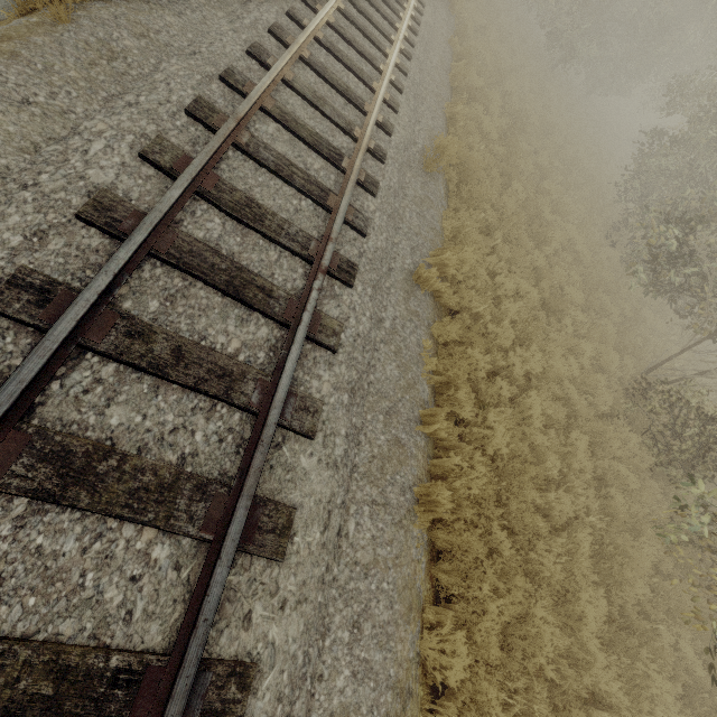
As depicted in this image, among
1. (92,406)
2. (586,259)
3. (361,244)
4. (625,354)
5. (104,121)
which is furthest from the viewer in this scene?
(586,259)

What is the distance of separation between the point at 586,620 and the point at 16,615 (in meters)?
5.85

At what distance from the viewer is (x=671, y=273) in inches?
366

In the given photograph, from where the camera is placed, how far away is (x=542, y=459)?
613cm

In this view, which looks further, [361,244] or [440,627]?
[361,244]

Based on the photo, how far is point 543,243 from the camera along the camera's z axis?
10.2m

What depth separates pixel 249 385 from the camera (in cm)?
311

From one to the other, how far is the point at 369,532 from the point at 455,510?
1.47 metres

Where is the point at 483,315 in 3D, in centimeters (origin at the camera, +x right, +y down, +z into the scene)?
(239, -83, 687)

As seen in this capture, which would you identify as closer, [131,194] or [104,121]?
[131,194]

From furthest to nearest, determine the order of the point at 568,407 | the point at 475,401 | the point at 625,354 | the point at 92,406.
the point at 625,354 → the point at 568,407 → the point at 475,401 → the point at 92,406

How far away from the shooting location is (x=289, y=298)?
3.74 m

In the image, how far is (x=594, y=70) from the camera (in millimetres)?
25531

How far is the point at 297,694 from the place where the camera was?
8.35ft

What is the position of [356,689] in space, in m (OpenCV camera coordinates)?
(-0.01, 2.62, 2.83)

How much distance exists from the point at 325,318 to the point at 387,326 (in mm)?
1112

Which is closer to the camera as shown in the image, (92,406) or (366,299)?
(92,406)

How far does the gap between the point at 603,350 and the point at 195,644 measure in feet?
32.7

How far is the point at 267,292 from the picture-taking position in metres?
3.61

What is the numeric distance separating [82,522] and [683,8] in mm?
33192

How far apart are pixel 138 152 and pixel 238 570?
12.4ft

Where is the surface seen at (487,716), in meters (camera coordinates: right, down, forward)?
(1.29, 3.58, 3.59)

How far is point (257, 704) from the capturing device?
7.67 feet
